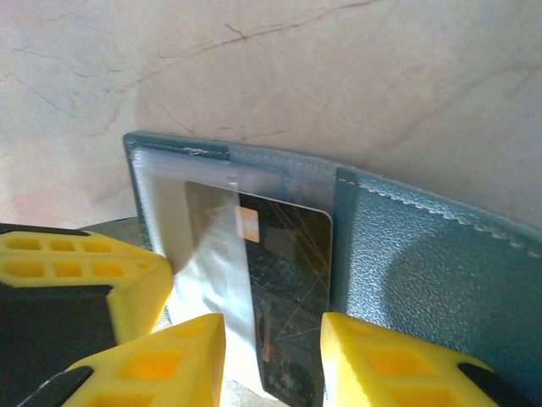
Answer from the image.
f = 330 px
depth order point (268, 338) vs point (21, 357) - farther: point (268, 338)
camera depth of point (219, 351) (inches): 3.4
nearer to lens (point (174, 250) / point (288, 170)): point (288, 170)
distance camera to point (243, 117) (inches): 4.1
